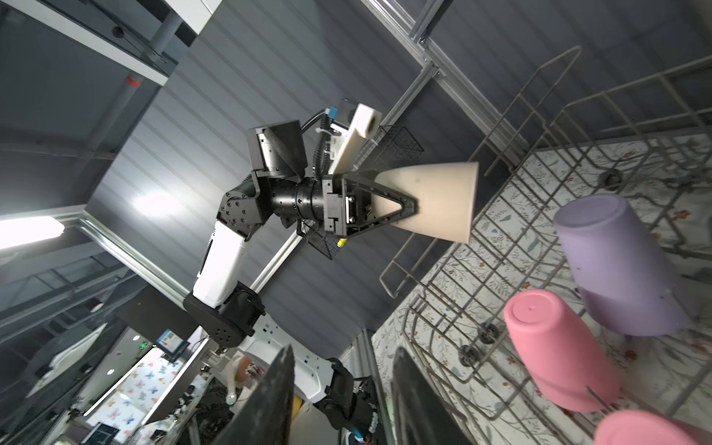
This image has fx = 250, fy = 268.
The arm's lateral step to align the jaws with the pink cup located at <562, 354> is 21 cm right.
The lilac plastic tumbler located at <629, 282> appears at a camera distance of 24 cm.
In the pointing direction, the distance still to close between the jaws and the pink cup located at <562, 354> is 10 cm.
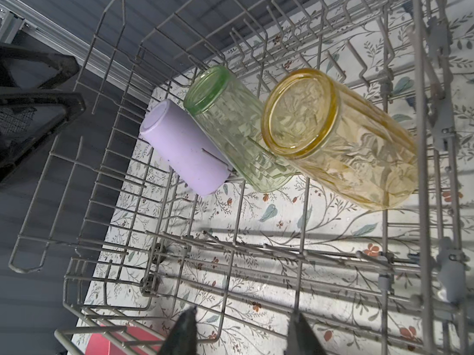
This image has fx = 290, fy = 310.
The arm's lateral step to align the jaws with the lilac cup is 10 cm left.
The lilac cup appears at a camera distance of 38 cm.
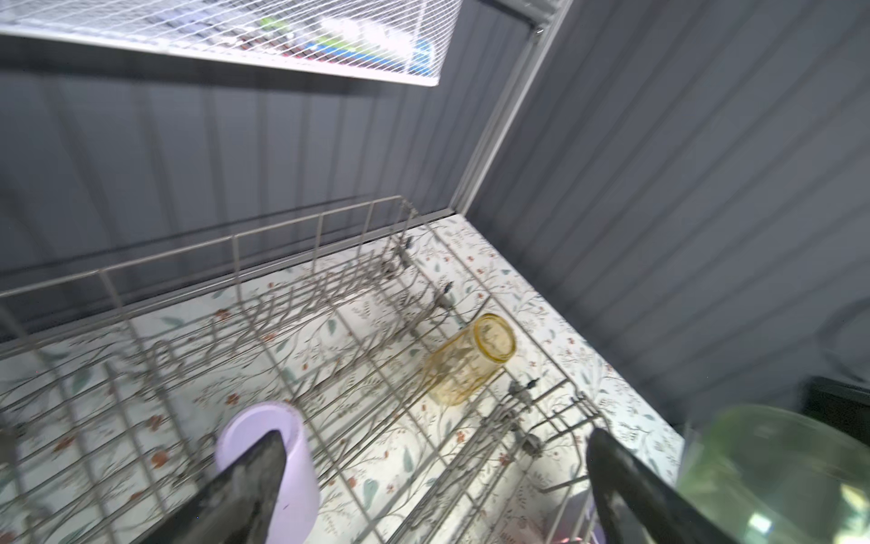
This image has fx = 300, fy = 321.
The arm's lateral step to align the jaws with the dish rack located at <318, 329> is 18 cm left.
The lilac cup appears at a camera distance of 26 cm.
